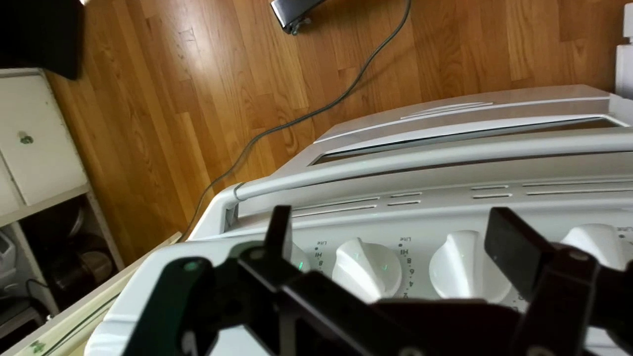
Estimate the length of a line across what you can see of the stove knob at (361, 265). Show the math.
Actual size ≈ 5.0 cm
Endpoints: (337, 249), (397, 289)
Size in the image = √((397 - 337)² + (289 - 249)²) = 72 px
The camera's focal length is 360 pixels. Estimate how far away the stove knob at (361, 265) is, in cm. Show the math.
Distance = focal length × actual size / size in the image = 360 × 5.0 / 72 = 25.0 cm
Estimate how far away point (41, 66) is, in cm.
147.3
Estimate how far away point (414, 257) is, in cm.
27.1
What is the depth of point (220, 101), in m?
1.297
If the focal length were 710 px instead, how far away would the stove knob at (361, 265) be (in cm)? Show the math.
Distance = focal length × actual size / size in the image = 710 × 5.0 / 72 = 49.3 cm
